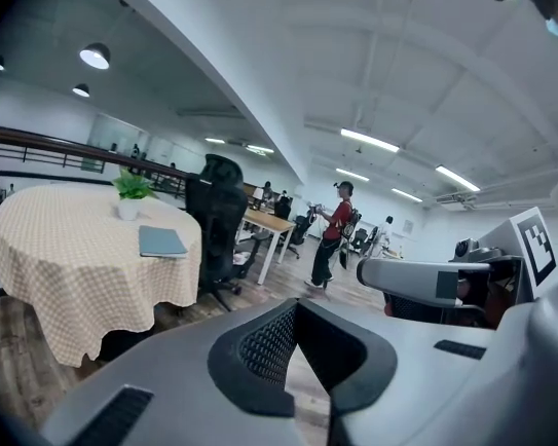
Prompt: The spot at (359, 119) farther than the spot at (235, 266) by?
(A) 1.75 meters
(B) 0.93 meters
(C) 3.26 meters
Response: A

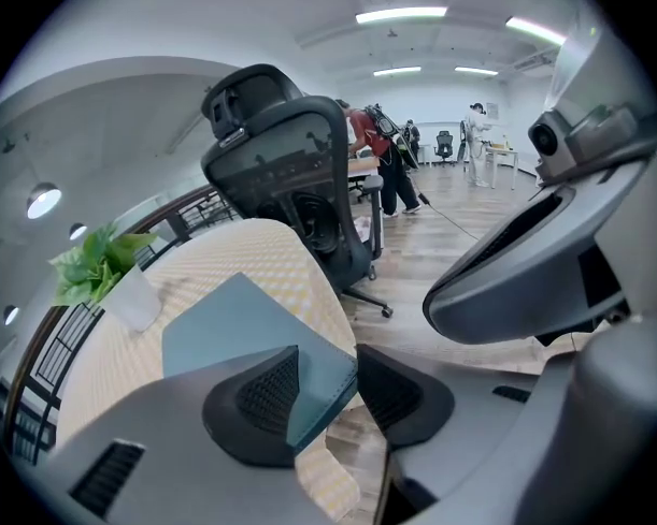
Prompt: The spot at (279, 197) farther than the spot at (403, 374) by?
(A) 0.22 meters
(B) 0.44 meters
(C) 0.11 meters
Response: B

